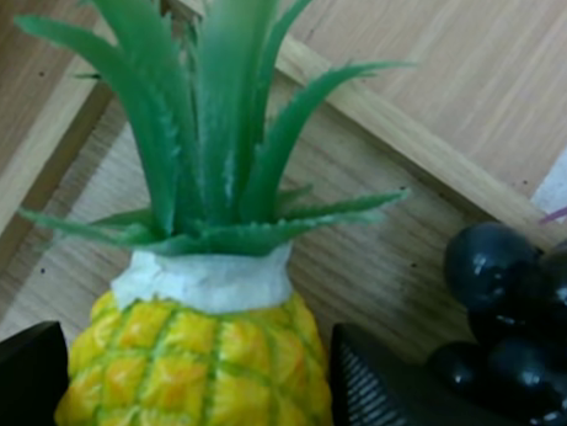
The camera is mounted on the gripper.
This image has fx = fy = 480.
Give the depth of the surface at (287, 112) relative to the camera. (Unit: centimetres)
~9 cm.
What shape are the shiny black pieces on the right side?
They are round, like small balls.
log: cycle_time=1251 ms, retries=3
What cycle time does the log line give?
1251 ms
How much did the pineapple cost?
The photo can't tell me what the pineapple cost.
Estimate the distance from the camera to the grapes at (545, 308). (Unit: centimetres)
~9 cm.
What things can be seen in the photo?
A toy pineapple, dark grapes, a wooden tray and black gripper fingers.
So which is further, the surface at (483, 91) or the pineapple at (194, 408)?
The surface at (483, 91).
Give me the depth of the surface at (384, 372). (Unit: centimetres)
~9 cm.
